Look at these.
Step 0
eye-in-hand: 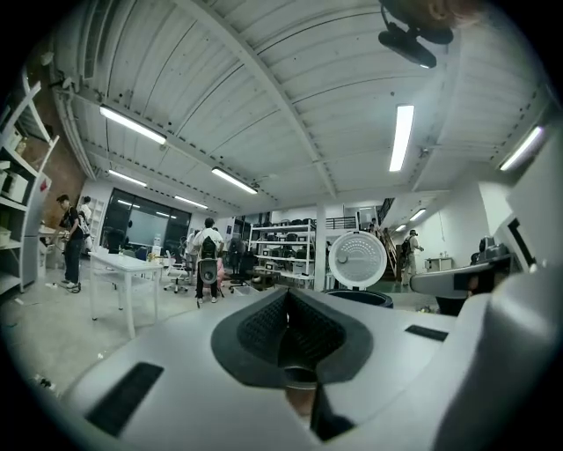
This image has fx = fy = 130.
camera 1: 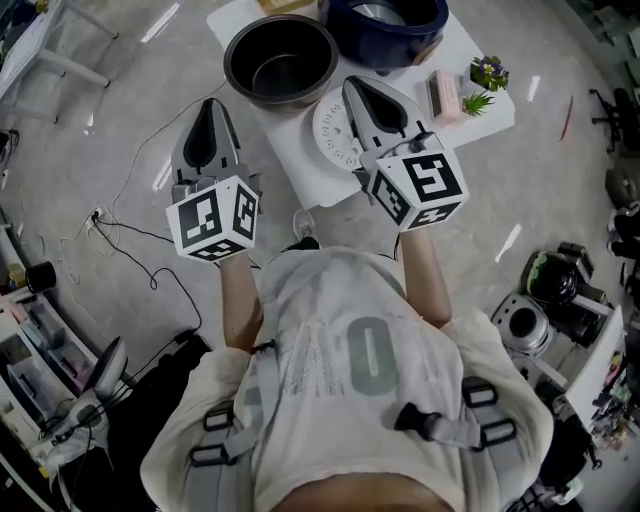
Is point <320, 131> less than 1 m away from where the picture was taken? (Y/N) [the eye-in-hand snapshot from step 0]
N
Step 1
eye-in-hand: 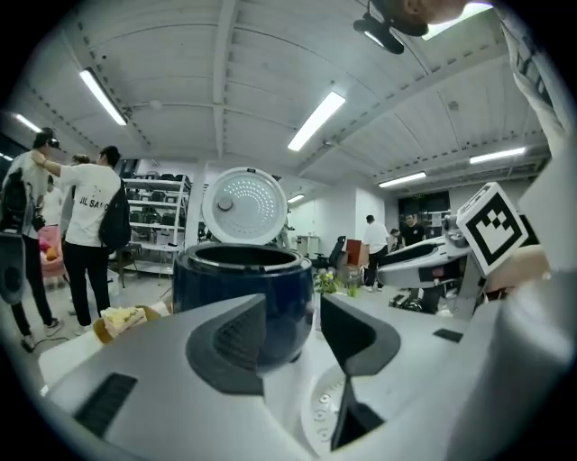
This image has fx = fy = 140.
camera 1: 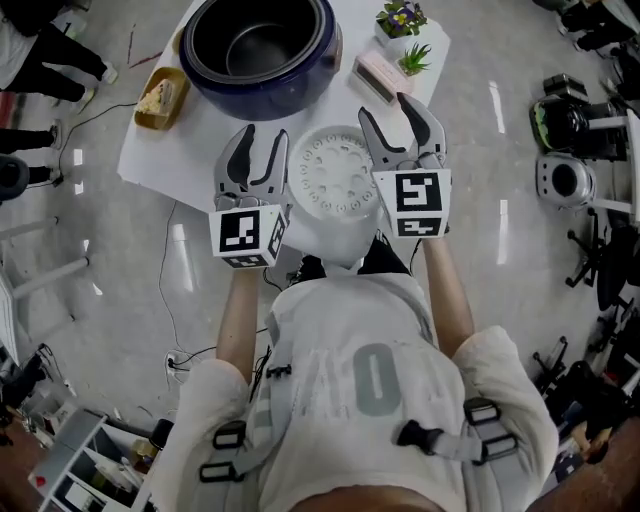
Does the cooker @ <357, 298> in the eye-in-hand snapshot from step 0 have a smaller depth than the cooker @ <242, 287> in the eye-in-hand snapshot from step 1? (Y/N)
N
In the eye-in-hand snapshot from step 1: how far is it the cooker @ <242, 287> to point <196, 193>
3.24 m
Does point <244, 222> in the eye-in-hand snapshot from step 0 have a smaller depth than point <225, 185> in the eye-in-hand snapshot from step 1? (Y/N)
N
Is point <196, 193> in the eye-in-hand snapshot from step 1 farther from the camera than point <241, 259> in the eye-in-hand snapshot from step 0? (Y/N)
N
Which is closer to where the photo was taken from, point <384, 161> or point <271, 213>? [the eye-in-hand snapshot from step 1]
Point <271, 213>
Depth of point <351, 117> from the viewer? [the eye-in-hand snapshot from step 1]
1.66 m
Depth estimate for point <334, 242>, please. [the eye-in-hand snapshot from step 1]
3.80 m
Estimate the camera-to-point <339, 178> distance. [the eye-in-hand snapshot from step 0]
2.89 m
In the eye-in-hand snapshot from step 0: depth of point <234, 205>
5.04 m
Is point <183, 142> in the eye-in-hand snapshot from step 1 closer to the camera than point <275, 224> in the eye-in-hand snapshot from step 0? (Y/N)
Y
